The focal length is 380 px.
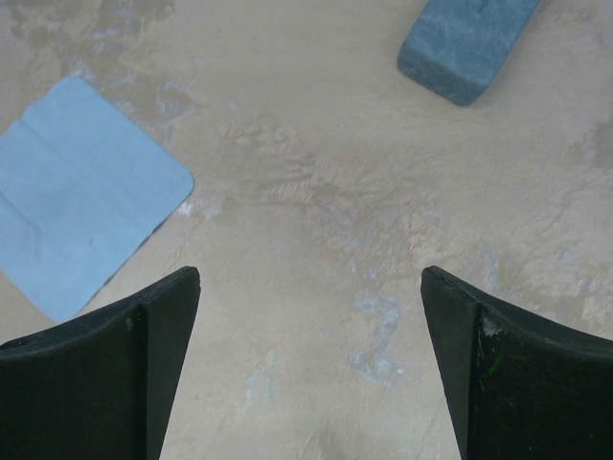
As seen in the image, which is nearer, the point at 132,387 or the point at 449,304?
the point at 132,387

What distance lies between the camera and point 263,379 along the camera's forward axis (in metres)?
0.250

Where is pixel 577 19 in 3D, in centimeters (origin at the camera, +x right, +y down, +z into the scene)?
(21.0, -17.1, 29.5)

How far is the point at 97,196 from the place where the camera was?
268mm

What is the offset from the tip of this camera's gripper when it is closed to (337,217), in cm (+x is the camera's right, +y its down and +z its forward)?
(1.9, -2.9, 11.8)

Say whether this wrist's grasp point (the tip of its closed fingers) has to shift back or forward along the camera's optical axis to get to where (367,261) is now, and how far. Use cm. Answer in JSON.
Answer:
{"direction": "forward", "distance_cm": 11.3}

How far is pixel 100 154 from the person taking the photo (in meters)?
0.273

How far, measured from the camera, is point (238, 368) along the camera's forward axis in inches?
9.86

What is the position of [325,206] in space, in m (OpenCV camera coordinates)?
(0.009, -0.020, 0.269)

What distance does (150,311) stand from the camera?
0.346 feet

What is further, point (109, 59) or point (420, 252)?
point (109, 59)

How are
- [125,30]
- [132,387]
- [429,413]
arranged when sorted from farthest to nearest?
[125,30], [429,413], [132,387]

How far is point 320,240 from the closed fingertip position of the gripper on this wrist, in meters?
0.116

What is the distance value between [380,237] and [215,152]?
0.134 m

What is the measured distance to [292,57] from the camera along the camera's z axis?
0.287 metres

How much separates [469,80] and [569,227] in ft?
0.420

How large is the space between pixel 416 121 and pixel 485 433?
0.231 m

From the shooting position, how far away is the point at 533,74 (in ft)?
0.943

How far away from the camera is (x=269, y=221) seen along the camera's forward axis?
0.267 m

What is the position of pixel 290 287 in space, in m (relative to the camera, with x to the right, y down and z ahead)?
(-0.015, 0.036, 0.259)

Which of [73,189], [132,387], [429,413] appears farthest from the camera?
[73,189]

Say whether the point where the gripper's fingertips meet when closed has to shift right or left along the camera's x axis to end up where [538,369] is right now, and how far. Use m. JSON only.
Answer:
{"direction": "right", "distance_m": 0.046}

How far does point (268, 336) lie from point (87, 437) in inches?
7.04

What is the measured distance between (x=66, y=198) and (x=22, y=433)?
24.8 cm

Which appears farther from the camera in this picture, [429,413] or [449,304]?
[429,413]

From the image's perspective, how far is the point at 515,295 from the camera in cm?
26.0

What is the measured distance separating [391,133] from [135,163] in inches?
7.43
